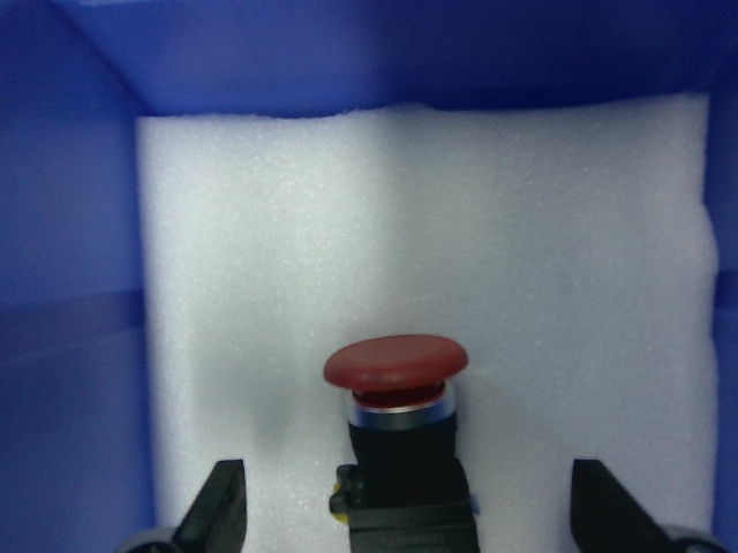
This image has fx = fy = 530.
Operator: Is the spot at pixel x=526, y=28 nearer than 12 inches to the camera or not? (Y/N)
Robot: Y
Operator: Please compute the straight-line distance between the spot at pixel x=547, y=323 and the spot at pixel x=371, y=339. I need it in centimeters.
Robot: ~5.3 centimeters
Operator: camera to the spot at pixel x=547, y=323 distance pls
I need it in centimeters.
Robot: ~16.1 centimeters
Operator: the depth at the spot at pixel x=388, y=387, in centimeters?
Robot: ~13.0 centimeters
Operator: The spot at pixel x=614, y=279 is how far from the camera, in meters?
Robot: ~0.159 meters
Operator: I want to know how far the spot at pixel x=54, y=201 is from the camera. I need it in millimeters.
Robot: ~129 millimeters
